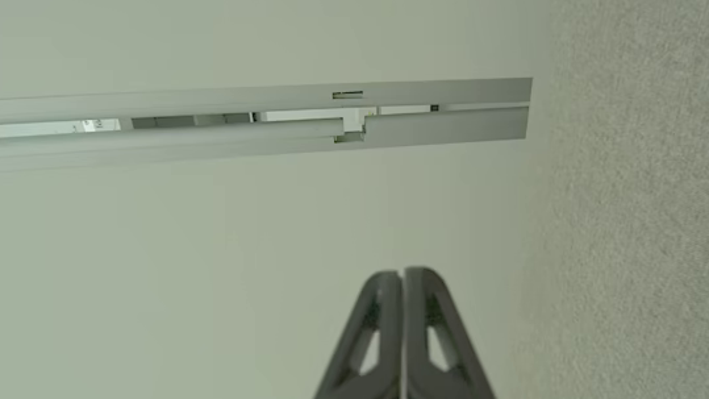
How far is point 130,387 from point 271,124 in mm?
476

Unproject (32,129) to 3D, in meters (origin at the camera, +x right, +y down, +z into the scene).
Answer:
(-0.377, -0.081, 0.777)

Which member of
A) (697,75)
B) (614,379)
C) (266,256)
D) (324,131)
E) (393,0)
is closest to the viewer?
(697,75)

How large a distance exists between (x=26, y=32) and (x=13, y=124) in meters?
0.115

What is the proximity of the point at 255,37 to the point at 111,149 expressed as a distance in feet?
0.726

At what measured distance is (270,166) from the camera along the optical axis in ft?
2.635

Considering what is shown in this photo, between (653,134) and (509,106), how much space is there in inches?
21.11

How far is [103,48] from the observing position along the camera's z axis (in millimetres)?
733

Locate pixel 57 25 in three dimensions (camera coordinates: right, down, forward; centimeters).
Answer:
(-32.0, -18.6, 72.0)

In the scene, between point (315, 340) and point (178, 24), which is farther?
point (315, 340)

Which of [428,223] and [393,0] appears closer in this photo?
[393,0]

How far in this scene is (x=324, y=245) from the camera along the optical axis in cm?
86.1

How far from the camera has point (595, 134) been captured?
309mm

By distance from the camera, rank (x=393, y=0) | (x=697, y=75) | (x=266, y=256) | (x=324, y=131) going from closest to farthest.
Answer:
1. (x=697, y=75)
2. (x=393, y=0)
3. (x=324, y=131)
4. (x=266, y=256)

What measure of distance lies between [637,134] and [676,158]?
0.031 meters

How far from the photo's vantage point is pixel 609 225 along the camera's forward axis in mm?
293

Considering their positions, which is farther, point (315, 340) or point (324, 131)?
point (315, 340)

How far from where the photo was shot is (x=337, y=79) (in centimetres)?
75.6

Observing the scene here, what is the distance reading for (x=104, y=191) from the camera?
812mm

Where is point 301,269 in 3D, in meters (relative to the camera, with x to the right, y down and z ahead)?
(-0.071, 0.095, 0.876)

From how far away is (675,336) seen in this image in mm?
237

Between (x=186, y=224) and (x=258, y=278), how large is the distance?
122mm

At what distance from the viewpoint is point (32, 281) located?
34.36 inches
